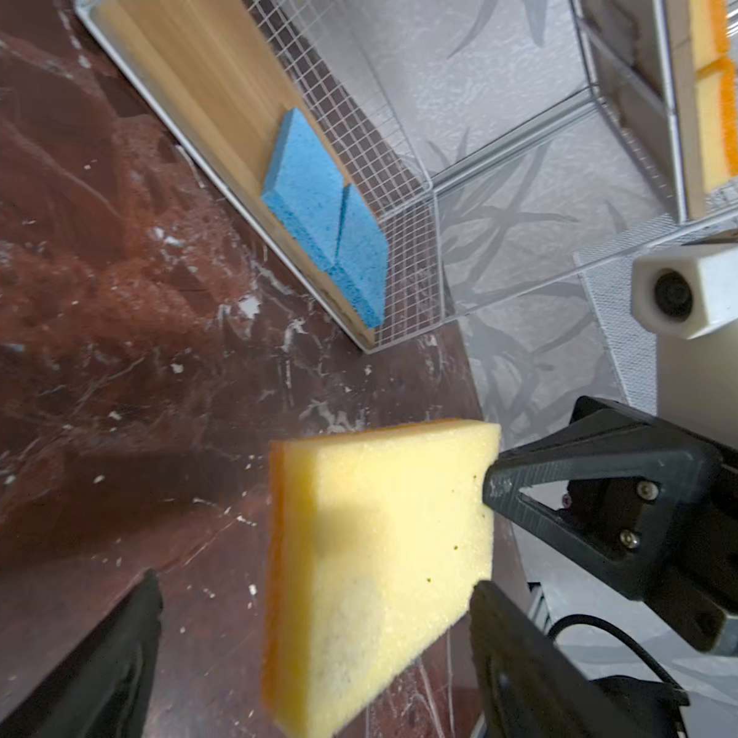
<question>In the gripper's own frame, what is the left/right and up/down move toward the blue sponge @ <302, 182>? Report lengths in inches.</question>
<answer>0.2 in left / 2.5 in up.</answer>
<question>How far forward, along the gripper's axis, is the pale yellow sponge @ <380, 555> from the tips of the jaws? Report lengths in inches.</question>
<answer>0.9 in.</answer>
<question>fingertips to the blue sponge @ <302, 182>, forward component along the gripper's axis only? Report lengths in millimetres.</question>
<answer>292 mm.</answer>
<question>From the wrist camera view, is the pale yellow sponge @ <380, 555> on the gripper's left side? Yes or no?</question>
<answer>No.</answer>
